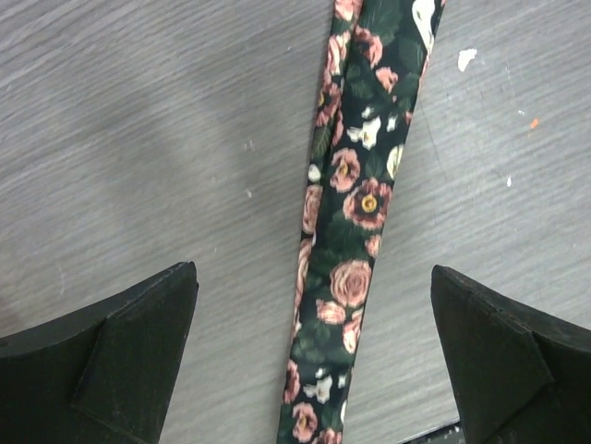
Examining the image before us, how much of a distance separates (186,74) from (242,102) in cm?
2.7

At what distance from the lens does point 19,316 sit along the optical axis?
0.689 ft

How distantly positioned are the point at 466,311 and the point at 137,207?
0.15 metres

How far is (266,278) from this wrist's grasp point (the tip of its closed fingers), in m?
0.06

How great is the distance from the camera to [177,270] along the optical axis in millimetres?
135

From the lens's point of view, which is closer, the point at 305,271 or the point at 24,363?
the point at 24,363

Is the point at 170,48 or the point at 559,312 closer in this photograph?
the point at 170,48

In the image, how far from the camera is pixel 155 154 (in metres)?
0.19

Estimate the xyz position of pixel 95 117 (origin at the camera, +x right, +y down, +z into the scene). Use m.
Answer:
(-0.089, -0.046, 0.182)

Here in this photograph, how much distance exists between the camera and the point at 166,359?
122 mm

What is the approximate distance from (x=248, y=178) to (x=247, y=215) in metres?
0.02

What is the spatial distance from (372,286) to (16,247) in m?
0.18

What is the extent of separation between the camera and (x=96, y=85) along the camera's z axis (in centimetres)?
17.8

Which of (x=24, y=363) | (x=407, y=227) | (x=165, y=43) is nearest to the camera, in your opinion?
(x=24, y=363)

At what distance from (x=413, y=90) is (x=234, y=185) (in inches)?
3.59

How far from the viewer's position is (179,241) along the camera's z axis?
199mm

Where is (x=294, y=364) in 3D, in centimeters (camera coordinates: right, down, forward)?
(0.0, 7.4, 20.6)

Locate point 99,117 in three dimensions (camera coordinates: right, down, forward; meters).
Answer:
(-0.087, -0.046, 0.182)

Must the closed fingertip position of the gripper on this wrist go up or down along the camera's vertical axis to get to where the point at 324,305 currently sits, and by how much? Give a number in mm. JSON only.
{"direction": "down", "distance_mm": 23}

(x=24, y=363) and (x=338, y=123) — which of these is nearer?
(x=24, y=363)

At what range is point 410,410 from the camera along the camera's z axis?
22.9 centimetres

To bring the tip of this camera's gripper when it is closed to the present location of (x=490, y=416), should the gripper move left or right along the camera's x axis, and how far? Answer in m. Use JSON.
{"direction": "right", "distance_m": 0.042}

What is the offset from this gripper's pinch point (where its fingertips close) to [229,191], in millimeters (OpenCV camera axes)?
(-38, -33, 43)

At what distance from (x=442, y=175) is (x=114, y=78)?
0.511 feet

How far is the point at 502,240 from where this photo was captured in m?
0.20

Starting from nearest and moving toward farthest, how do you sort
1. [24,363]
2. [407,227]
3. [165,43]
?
1. [24,363]
2. [165,43]
3. [407,227]

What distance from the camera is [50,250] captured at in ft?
0.66
